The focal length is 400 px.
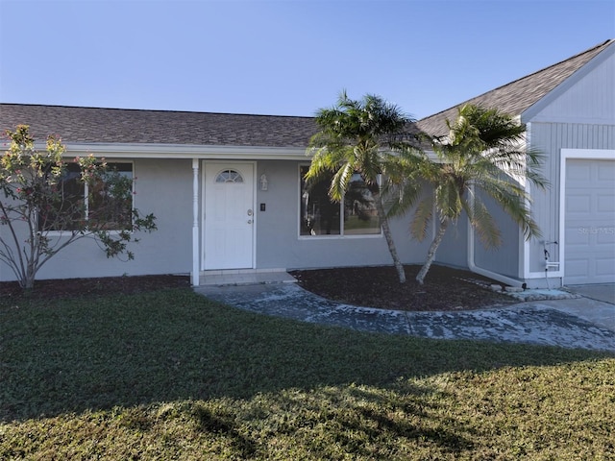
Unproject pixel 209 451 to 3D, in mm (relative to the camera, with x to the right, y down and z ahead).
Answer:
(-638, 1435, 2566)

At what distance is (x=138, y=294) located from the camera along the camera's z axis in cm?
655

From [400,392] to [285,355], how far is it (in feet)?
4.10

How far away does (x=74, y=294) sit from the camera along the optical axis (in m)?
6.53

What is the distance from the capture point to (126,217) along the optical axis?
725cm

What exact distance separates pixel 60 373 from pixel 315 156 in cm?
468

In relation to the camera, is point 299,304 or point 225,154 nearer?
point 299,304

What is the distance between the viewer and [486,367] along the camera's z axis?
3875 mm

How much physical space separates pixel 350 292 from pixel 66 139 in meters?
5.67

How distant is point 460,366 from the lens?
12.8ft

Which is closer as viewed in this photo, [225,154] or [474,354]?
[474,354]

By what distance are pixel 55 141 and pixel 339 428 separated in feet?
20.7

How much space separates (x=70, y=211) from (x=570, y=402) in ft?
25.7

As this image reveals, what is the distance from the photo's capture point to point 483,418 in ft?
9.76

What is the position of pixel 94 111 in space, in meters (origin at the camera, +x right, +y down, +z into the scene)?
(-5.42, -3.02, 10.08)

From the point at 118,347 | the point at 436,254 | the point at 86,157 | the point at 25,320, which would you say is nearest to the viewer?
the point at 118,347

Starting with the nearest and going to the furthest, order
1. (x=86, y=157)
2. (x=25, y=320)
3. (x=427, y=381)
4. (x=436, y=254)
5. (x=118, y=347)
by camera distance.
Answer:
(x=427, y=381) < (x=118, y=347) < (x=25, y=320) < (x=86, y=157) < (x=436, y=254)

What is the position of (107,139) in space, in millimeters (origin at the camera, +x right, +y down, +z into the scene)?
(-3600, -1632, 7117)

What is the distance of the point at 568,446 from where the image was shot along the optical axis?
2645 millimetres

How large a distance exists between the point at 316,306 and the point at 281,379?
256cm

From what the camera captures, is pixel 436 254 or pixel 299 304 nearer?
pixel 299 304

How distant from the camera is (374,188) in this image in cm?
855

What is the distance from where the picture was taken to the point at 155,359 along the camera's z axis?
13.0 ft
